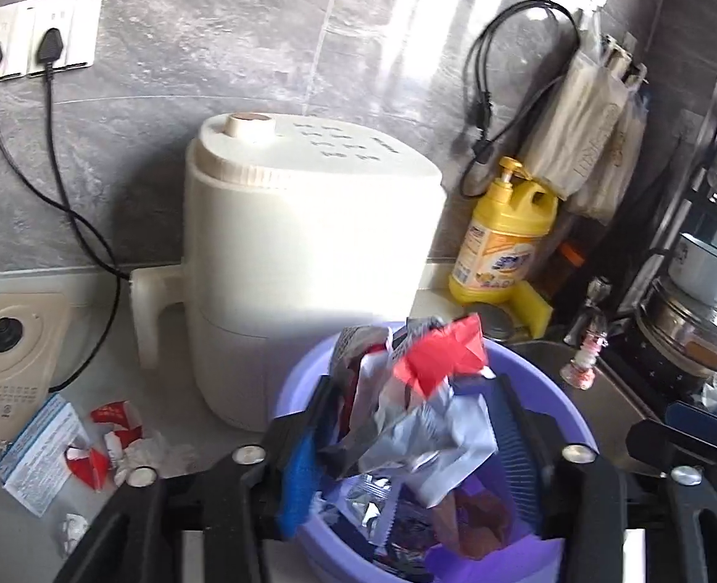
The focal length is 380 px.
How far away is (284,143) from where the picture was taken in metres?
0.261

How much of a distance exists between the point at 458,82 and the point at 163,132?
372 millimetres

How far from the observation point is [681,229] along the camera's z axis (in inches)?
20.90

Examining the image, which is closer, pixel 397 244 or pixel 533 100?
pixel 397 244

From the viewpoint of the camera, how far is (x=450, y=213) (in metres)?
0.565

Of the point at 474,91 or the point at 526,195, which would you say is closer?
the point at 474,91

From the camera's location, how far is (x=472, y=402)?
0.114 m

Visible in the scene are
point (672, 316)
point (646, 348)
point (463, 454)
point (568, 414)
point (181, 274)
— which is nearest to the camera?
point (463, 454)

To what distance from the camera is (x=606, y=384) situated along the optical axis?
1.672ft

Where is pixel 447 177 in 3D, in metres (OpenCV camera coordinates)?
(0.126, -0.167, 0.526)

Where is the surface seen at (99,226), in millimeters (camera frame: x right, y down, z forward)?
(-326, -77, 386)

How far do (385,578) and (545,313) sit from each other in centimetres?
51.3

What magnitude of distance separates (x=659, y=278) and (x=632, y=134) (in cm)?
25.5

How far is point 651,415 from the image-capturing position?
1.427 ft

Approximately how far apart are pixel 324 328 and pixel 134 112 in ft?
1.047

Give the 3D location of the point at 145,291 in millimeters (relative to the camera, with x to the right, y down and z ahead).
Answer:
(-188, 1, 296)

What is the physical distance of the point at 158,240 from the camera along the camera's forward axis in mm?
431

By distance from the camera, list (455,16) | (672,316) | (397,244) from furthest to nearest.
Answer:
1. (672,316)
2. (455,16)
3. (397,244)

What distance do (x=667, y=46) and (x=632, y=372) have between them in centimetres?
62.4

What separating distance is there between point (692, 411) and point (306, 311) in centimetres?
27.2

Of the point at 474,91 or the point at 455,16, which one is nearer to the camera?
the point at 455,16

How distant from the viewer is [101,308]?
424 mm

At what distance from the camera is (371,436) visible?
4.14 inches
